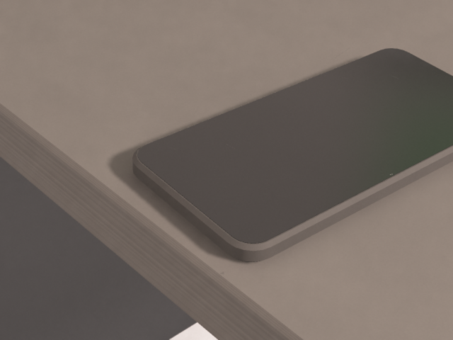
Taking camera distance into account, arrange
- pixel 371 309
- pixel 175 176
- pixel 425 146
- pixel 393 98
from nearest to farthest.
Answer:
1. pixel 371 309
2. pixel 175 176
3. pixel 425 146
4. pixel 393 98

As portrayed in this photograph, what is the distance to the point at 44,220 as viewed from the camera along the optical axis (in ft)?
3.963

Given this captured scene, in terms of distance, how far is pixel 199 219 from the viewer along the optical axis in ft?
1.078

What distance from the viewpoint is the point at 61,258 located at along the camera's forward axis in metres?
1.265

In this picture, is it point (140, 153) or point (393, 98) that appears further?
point (393, 98)

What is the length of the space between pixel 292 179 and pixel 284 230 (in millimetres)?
30

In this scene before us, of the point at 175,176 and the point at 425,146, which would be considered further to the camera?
the point at 425,146

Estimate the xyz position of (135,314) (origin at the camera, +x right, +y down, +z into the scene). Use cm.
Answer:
(-14.2, 22.5, 144.8)

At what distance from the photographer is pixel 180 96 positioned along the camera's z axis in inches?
16.02

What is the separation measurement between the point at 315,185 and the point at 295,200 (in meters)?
0.012

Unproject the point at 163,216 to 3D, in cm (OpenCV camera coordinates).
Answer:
(-2.3, 1.7, 33.9)

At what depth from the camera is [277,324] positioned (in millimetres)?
299

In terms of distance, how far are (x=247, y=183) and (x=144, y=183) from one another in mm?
40

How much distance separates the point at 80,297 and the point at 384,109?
3.296 feet

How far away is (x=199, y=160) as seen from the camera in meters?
0.354

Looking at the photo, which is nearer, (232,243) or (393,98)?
(232,243)

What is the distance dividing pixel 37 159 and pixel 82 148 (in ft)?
0.079

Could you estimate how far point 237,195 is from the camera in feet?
1.109

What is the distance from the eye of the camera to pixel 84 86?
410 millimetres

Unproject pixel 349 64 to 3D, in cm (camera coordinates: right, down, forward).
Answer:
(5.6, -4.8, 42.1)

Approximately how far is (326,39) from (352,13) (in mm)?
33

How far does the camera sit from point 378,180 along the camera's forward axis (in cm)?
35.0

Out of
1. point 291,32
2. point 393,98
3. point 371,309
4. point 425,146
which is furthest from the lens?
point 291,32
